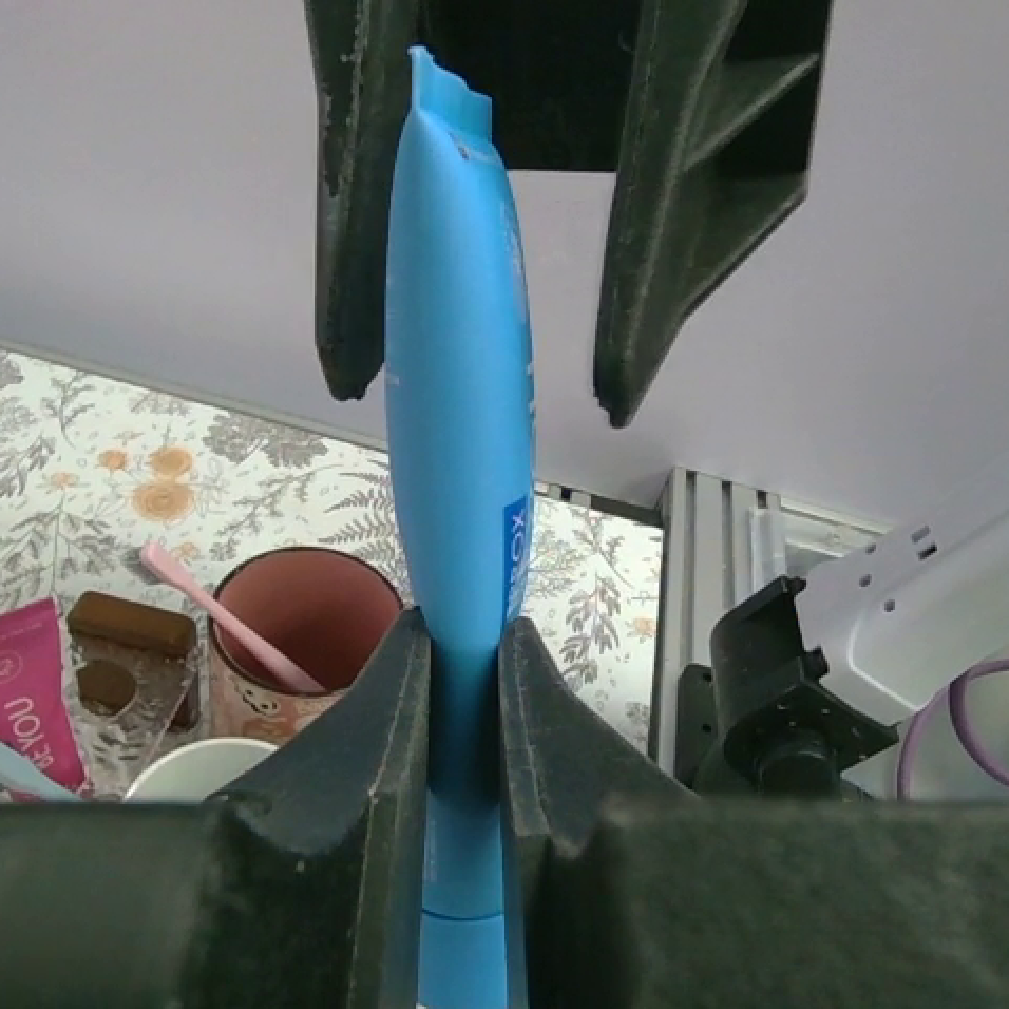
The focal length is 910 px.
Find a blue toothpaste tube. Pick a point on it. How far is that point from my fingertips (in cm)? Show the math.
Where the fingertips would meet: pixel (470, 630), depth: about 14.9 cm
Blue toothpaste tube: pixel (457, 296), depth: about 11.7 cm
Ahead = object depth - fingertip depth = 11.7 - 14.9 = -3.2 cm
Right of the fingertips: about -0.1 cm
Down from the fingertips: about -4.7 cm
Straight-line distance = sqrt(ahead^2 + right^2 + down^2) = sqrt((-3.2)^2 + (-0.1)^2 + (-4.7)^2) = 5.7 cm
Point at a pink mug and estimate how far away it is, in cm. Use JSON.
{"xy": [313, 600], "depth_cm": 44.1}
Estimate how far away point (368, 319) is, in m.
0.155
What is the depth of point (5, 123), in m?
0.667
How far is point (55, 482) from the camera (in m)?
0.614
